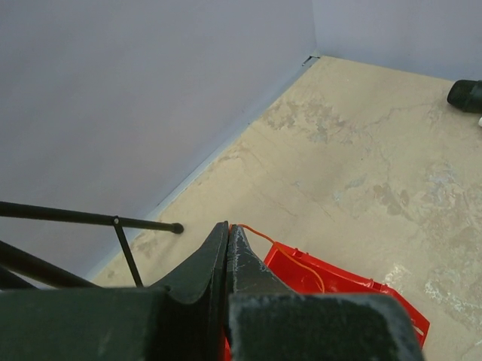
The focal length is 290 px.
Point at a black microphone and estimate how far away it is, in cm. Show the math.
Location: (464, 97)
Edge pixels: (464, 80), (464, 111)
Span in the image = 111 − 80 = 31 px
Real span ≈ 5.0 cm
Distance from the camera = focal length × real span ÷ span in the image = 290 × 5.0 ÷ 31 = 46.8 cm
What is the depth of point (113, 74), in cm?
43.6
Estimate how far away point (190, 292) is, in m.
0.07
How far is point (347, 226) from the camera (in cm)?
42.9
